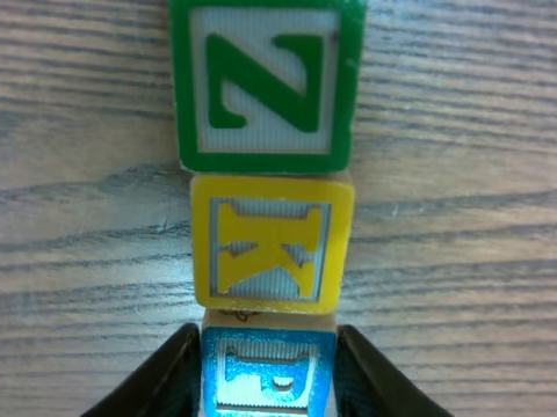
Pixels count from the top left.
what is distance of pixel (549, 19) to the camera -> Somewhere near 3.4 in.
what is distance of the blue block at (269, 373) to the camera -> Somewhere near 3.4 in.
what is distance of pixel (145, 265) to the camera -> Somewhere near 4.3 in.
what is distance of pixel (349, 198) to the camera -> Somewhere near 2.7 in.
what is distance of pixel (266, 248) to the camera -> Somewhere near 2.9 in.
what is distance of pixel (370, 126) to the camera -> Somewhere near 3.7 in.
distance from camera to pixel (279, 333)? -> It's roughly 3.3 in from the lens.
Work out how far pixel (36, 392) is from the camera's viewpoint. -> Somewhere near 5.1 in.
